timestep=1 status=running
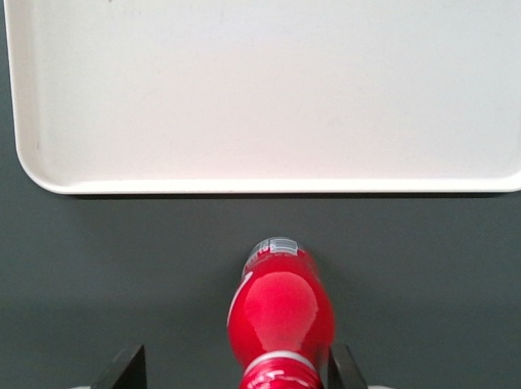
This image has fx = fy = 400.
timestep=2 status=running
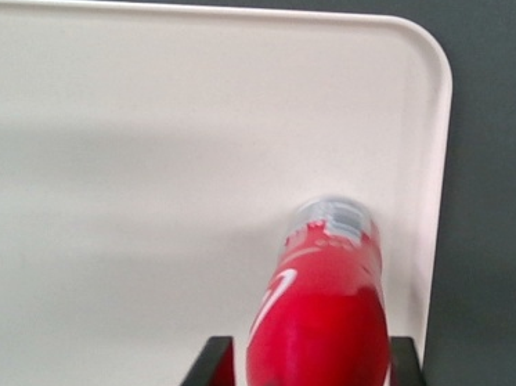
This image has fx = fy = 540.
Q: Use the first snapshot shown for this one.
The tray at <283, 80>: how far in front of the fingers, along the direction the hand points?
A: 14.1 cm
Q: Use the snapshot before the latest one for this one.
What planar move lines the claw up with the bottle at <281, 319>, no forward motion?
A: right by 2.0 cm, up by 1.2 cm
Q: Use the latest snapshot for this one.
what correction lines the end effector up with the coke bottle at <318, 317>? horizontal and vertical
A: right by 0.4 cm, up by 1.1 cm
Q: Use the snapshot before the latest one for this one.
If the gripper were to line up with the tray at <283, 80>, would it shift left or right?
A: right
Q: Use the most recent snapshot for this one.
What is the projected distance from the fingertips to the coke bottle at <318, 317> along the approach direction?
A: 0.9 cm
